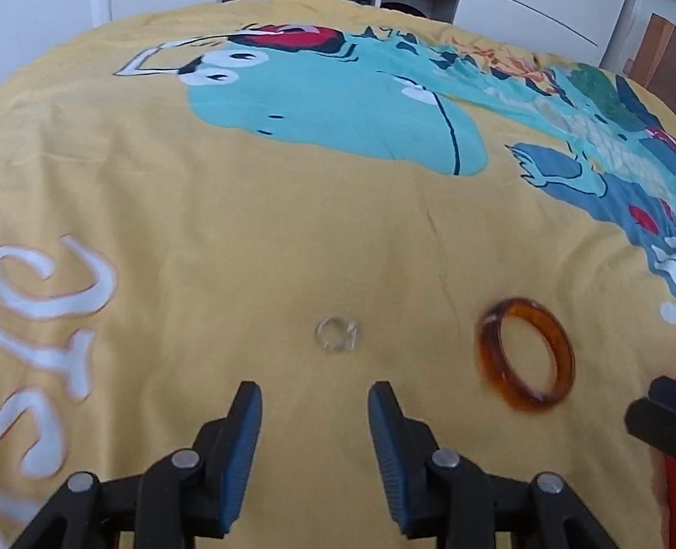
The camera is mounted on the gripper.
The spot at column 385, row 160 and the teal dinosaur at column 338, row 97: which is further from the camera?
The teal dinosaur at column 338, row 97.
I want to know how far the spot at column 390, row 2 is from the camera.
137.4 cm.
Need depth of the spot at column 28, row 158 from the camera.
22.5 cm.
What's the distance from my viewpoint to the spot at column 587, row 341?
21.0 cm.
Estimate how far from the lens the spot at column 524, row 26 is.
103.6 cm.
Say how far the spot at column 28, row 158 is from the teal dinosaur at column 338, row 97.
31.9 cm.
